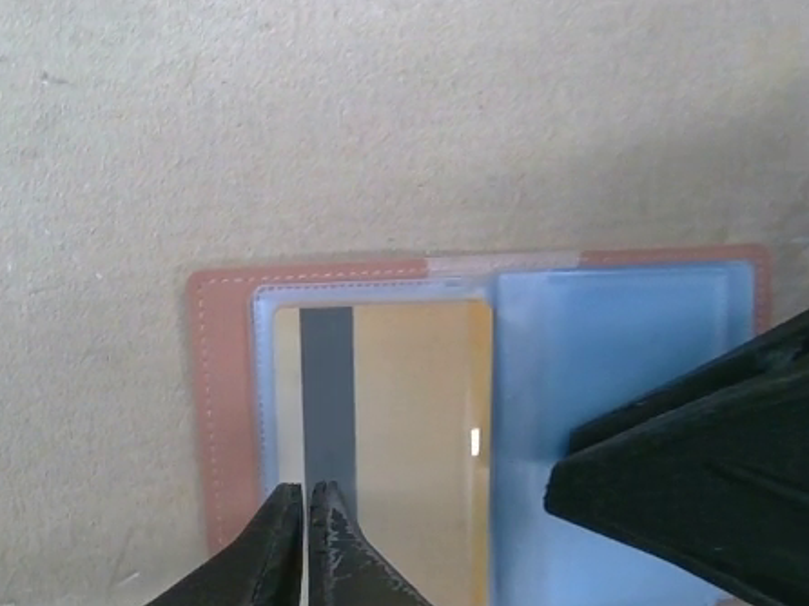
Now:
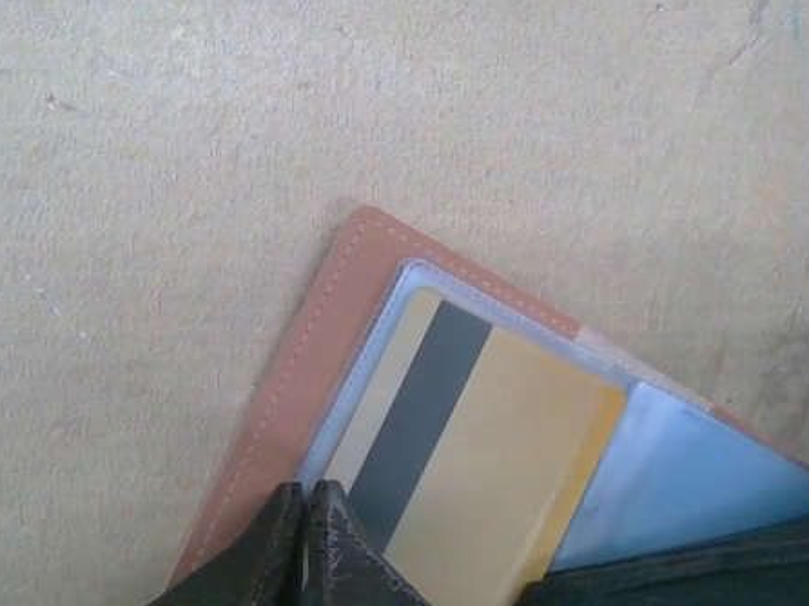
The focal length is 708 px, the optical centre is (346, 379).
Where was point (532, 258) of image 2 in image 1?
[508, 159]
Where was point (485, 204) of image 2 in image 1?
[454, 112]
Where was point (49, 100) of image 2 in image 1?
[44, 77]
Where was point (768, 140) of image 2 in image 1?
[766, 1]
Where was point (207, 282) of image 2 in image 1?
[199, 218]
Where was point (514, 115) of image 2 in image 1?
[476, 20]
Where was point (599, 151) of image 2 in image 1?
[571, 43]
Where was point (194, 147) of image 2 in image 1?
[173, 100]
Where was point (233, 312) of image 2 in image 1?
[225, 243]
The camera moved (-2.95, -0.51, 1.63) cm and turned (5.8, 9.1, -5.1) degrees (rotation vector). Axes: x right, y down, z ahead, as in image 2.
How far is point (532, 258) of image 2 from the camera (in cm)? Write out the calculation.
In image 1: (508, 159)
Lens distortion: small
With the camera's turn undone = (508, 159) rotated by (-5.8, -9.1, 5.1) degrees = (405, 249)
Parallax in x = 405 − 532 = -127 px
Pixels from centre = 405 − 346 = 59 px
Depth = (focal length × move right − pixels from centre × move ahead) ÷ parallax = (708 × (-2.95) − 59 × 1.63) ÷ (-127) = (-2088.6 − 96.17) ÷ (-127) = -2184.77 ÷ (-127) = 17.2 cm
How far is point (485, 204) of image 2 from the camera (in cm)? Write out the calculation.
In image 1: (454, 112)
Lens distortion: small
With the camera's turn undone = (454, 112) rotated by (-5.8, -9.1, 5.1) degrees = (358, 199)
Parallax in x = 358 − 485 = -127 px
Pixels from centre = 358 − 346 = 12 px
Depth = (focal length × move right − pixels from centre × move ahead) ÷ parallax = (708 × (-2.95) − 12 × 1.63) ÷ (-127) = (-2088.6 − 19.56) ÷ (-127) = -2108.16 ÷ (-127) = 16.6 cm
